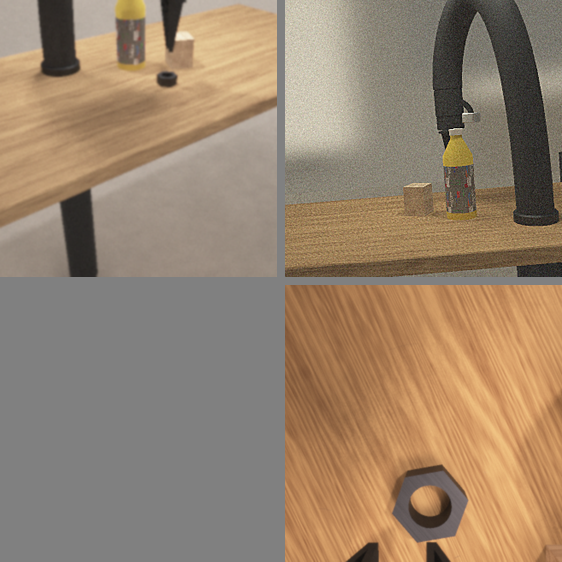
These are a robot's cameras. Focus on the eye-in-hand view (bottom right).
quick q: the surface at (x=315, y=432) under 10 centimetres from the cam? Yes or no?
no
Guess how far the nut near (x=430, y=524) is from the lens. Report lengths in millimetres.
about 193 millimetres
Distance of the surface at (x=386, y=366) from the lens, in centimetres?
about 20.2 centimetres
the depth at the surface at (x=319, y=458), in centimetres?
about 20.6 centimetres
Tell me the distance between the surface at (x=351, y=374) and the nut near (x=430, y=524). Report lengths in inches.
about 4.1 inches
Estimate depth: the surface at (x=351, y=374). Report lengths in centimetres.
about 20.2 centimetres
